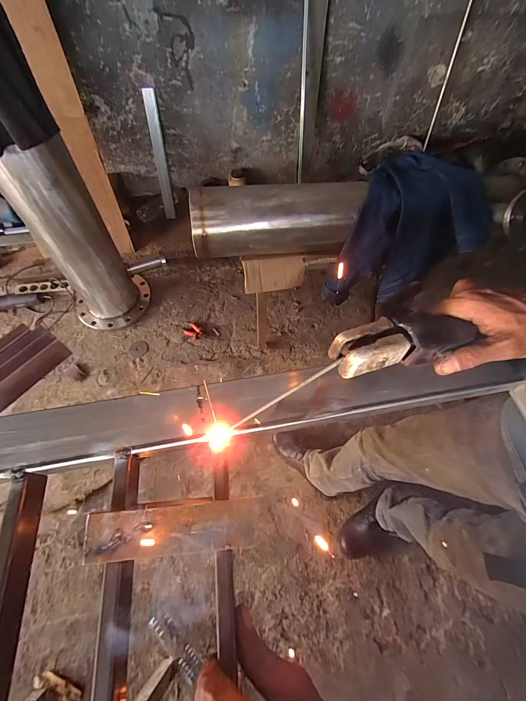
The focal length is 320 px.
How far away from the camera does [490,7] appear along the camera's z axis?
123.8cm

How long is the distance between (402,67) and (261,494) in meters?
2.023

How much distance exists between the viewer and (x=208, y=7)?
1.126 m

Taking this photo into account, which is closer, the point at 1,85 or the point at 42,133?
the point at 1,85

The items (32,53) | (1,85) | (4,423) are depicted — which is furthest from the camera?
(32,53)

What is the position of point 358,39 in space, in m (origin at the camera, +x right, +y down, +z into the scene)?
(0.434, -1.415, 1.288)

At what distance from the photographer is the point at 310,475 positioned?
110.8cm

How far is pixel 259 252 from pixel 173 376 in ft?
2.201

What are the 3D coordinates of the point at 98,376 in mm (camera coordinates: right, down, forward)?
(-688, 92, 1379)

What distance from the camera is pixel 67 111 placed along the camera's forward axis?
114.1cm

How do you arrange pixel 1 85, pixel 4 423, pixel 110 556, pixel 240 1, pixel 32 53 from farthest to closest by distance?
1. pixel 240 1
2. pixel 32 53
3. pixel 1 85
4. pixel 4 423
5. pixel 110 556

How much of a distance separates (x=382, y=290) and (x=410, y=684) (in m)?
1.134

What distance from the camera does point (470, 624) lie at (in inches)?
42.65

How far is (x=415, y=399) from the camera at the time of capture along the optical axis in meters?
0.331

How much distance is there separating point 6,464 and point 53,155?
944 millimetres

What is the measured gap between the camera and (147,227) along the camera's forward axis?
185.0cm

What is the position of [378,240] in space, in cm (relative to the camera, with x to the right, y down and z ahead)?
(36.2, -35.1, 96.2)

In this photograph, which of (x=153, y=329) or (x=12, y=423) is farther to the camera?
(x=153, y=329)

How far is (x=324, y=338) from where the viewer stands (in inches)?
58.37

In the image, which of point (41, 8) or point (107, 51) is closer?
point (41, 8)

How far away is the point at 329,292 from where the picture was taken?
1134 mm

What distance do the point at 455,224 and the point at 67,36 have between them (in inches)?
66.24

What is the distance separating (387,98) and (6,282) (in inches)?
85.83
